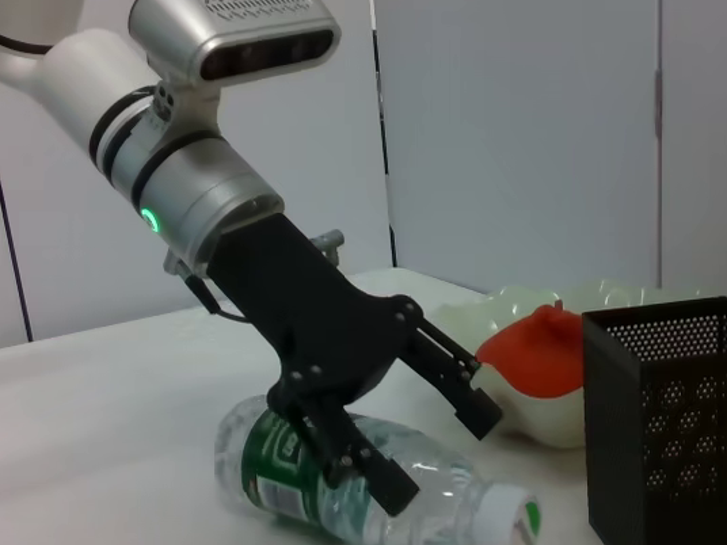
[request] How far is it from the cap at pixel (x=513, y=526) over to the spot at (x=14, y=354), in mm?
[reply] 580 mm
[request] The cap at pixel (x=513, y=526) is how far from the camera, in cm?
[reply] 34.4 cm
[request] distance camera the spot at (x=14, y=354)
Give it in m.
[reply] 0.777 m
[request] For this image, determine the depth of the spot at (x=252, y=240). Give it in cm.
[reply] 37.1 cm
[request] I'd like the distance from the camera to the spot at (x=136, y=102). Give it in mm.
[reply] 397 mm
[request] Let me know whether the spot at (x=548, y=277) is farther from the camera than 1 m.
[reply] nope
